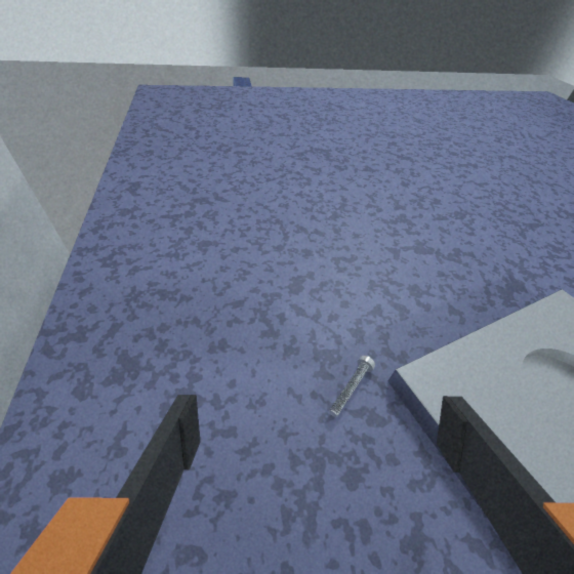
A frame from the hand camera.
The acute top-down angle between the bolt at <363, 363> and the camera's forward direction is 33 degrees.
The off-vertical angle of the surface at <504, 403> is 90 degrees.
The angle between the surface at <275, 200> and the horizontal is 0 degrees.
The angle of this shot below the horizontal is 48 degrees.
